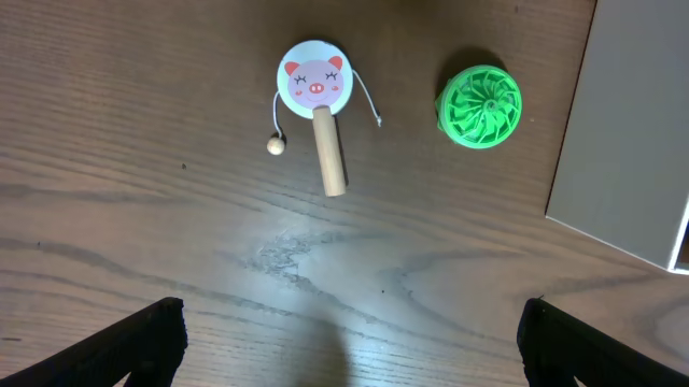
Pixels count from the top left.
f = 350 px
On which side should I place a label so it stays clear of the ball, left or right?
left
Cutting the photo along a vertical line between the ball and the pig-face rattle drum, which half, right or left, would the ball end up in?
right
